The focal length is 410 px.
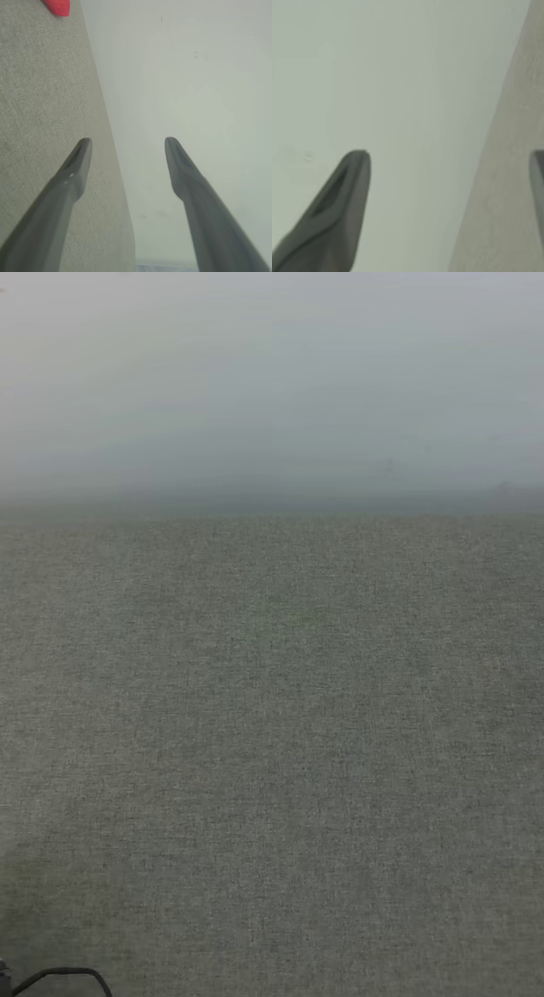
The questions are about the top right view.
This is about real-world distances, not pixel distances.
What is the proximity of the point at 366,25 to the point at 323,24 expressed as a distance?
2.38 inches

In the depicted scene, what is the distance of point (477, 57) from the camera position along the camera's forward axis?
61.0cm

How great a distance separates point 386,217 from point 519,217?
506 mm

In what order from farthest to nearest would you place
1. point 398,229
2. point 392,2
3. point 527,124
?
point 398,229 > point 392,2 > point 527,124

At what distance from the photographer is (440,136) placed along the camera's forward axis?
68.5cm

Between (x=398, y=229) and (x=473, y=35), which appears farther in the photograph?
(x=398, y=229)

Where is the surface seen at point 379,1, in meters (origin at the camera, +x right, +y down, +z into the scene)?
(-0.038, -0.188, 0.569)

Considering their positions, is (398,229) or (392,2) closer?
(392,2)

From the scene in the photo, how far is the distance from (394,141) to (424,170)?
0.080 meters

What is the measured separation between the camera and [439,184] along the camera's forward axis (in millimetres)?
740

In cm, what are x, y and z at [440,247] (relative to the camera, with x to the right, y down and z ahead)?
(6.8, 22.8, 82.5)

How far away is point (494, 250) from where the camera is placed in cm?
34.9

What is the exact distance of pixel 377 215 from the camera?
30.61 inches

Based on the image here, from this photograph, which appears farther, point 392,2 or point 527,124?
point 392,2

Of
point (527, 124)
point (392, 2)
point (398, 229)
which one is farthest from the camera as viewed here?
point (398, 229)

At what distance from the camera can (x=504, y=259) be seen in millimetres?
321

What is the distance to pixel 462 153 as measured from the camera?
704 millimetres

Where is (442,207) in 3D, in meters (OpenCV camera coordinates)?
(0.066, 0.135, 0.768)

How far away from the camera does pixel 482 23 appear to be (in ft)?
1.909

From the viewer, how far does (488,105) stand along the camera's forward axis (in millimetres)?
652

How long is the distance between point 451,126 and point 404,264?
1.108 ft

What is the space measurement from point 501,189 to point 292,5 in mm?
400

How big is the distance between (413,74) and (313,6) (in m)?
0.172
